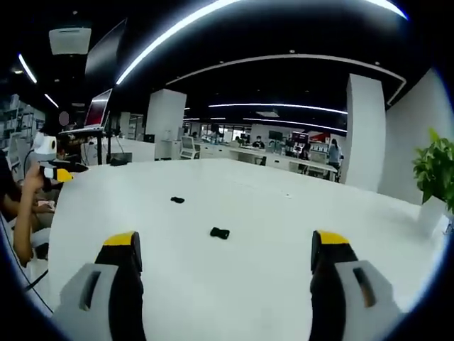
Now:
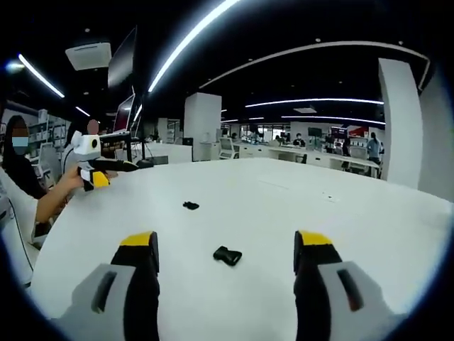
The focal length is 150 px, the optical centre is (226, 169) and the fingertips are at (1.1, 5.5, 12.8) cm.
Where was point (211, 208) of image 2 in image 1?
[195, 202]
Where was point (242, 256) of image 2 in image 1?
[230, 243]
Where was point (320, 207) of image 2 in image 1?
[287, 205]
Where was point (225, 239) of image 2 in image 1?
[213, 224]
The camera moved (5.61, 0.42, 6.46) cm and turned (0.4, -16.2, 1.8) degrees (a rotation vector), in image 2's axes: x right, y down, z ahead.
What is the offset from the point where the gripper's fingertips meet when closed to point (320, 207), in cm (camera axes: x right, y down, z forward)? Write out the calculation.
Same point in image 1: (287, 205)
Lens distortion: too large to triangulate
Depth by eye ~ 28.2 cm
Right of the camera ~ 21.3 cm
Down from the camera ~ 8.4 cm
Offset = (right, down, depth) - fingertips = (21.3, 8.4, 28.2) - (1.1, 5.5, 12.8) = (20.2, 2.9, 15.4) cm
Between the fingers? no
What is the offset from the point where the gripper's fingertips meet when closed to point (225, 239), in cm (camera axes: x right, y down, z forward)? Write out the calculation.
Same point in image 1: (213, 224)
Lens distortion: small
Corrected for the turn = (213, 224) rotated by (-0.4, 16.2, -1.8) degrees = (258, 226)
Disparity in x = 258 - 225 = 33 px
Pixels from centre = 258 - 226 = 32 px
Depth = (focal length * move right - pixels from centre * move ahead) / disparity = (150 * 5.61 - 32 * 6.46) / 33 = (841.5 - 206.72) / 33 = 634.78 / 33 = 19.2 cm
Right of the camera ~ -0.2 cm
Down from the camera ~ 9.7 cm
Offset = (right, down, depth) - fingertips = (-0.2, 9.7, 19.2) - (1.1, 5.5, 12.8) = (-1.3, 4.2, 6.4) cm
Between the fingers? no
